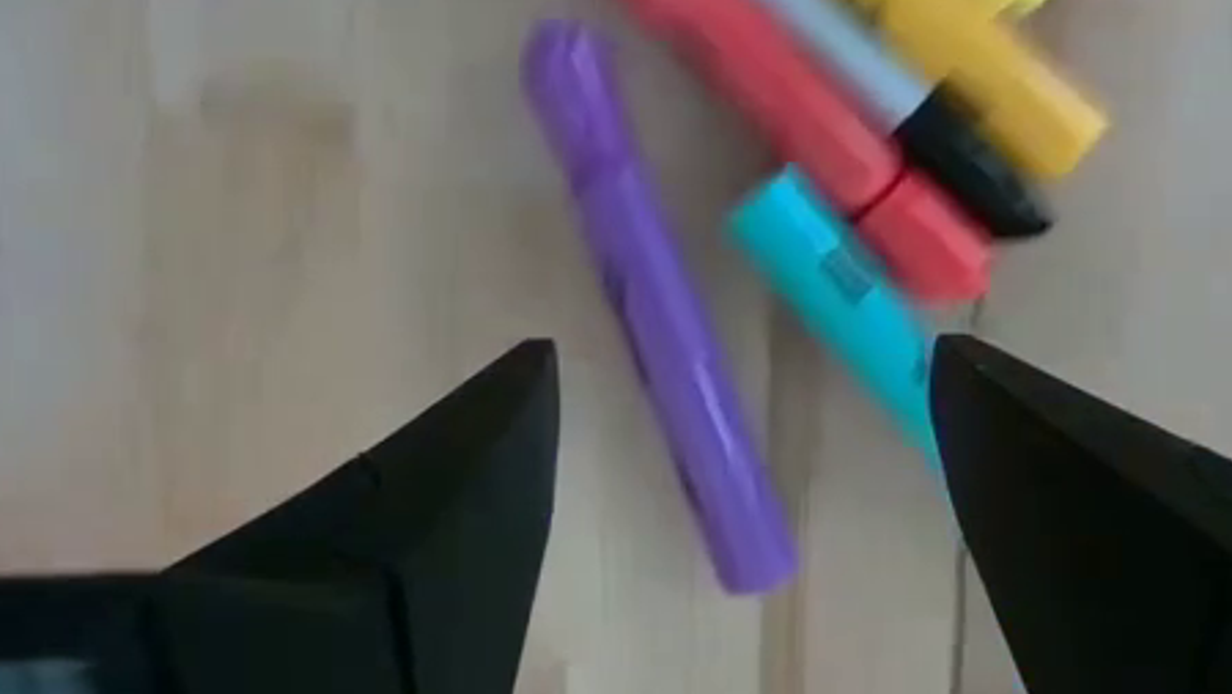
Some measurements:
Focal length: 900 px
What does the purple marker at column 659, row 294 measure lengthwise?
I'd guess 12.5 cm.
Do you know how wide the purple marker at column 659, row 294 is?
Somewhere near 1.7 cm.
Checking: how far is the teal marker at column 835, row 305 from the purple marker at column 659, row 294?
About 3.5 cm apart.
